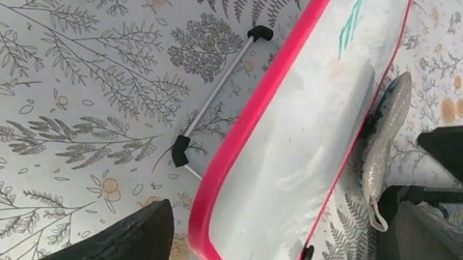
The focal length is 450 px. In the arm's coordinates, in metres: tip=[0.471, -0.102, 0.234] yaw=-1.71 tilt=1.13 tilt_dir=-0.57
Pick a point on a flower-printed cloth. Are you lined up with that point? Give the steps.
Flower-printed cloth: pixel (52, 20)
Going straight down, the gripper lands at: (234, 212)
Offset right in the image ≈ -0.026 m
Offset up in the image ≈ 0.126 m
Image right, in the arm's axes = (cos(yaw), sin(yaw)) = (cos(-1.71), sin(-1.71)) = (-0.139, -0.990)
Image up, in the arm's axes = (-sin(yaw), cos(yaw)) = (0.990, -0.139)
Move = offset right × image right + offset up × image up = -0.026 × (-0.139, -0.990) + 0.126 × (0.990, -0.139) = (0.128, 0.008) m
Target = tip + move = (0.471, -0.102) + (0.128, 0.008) = (0.599, -0.094) m
Distance to move = √(0.128² + 0.008²) = 0.128 m
Lined up (within 0.02 m)? 0.128 ≥ 0.02, so no
